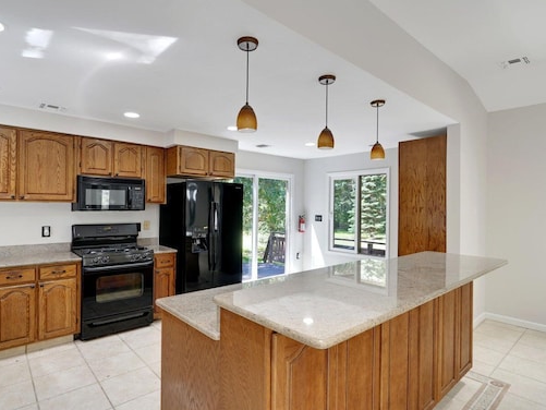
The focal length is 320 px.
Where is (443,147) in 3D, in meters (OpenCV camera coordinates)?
(1.94, -0.66, 3.74)

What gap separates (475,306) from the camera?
4.06 m

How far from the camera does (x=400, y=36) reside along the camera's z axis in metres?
2.57

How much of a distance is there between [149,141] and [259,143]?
161 cm

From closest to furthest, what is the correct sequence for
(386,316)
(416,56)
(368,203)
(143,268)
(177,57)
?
(386,316)
(177,57)
(416,56)
(143,268)
(368,203)

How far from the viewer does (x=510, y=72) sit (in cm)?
356

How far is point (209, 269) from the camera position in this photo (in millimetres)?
4162

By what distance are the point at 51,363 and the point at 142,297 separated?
41.2 inches

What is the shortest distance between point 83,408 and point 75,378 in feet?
1.50

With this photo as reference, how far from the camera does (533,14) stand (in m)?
2.48

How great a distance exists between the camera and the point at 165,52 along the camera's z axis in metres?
2.01

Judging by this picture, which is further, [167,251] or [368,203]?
[368,203]

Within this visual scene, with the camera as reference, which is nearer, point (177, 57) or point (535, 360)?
point (177, 57)

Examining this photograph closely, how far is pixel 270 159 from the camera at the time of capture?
5.91 m

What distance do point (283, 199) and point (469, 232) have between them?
10.8ft

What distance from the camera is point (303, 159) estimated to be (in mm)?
6511

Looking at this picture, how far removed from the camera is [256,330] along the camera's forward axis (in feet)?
4.10

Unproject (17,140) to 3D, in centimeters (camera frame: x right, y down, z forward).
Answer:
(-258, -66, 309)

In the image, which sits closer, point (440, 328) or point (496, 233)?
point (440, 328)

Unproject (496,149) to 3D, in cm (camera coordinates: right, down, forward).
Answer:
(286, -71, 423)

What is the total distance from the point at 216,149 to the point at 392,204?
294 centimetres

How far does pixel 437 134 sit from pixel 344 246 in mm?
2578

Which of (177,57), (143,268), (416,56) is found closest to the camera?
(177,57)
